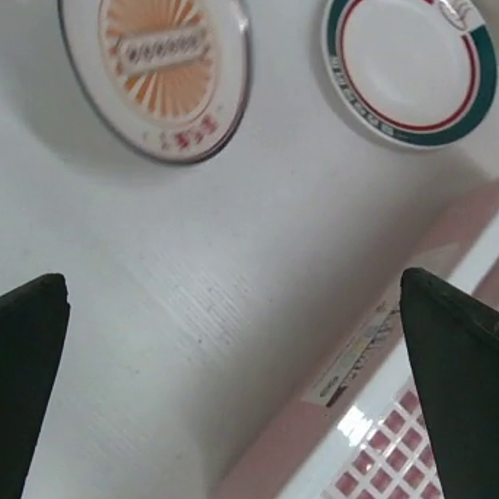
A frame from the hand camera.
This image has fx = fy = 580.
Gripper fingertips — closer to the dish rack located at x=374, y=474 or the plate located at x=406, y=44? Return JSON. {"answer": "dish rack"}
